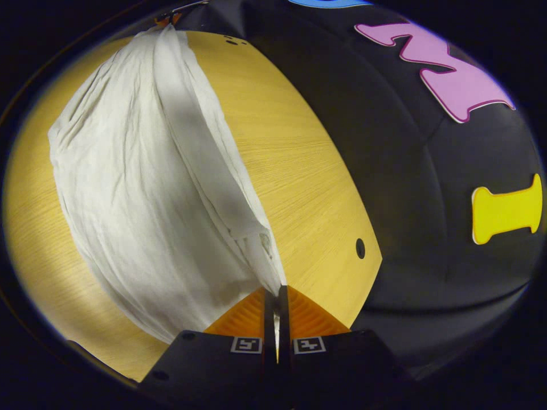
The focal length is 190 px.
Identify whichever of the spot at 348,115 and the spot at 313,277 lies farther from the camera. Answer in a sentence. -> It's the spot at 348,115.
Out of the spot at 297,281 and the spot at 368,310, which is closer in? Tell me briefly. -> Going with the spot at 297,281.
Determine the distance from the spot at 297,281 to the spot at 368,310. Tell me briefly. -> About 52.4cm apart.
depth from camera for the spot at 325,113
Tell me briefly. -> Approximately 45.5cm.
Is the spot at 224,331 in front of the spot at 359,301, as seen from the camera? -> yes
Kindly provide the distance between the spot at 348,115 and the spot at 359,301. Tell me briefly. -> Best guess: 55.7cm.
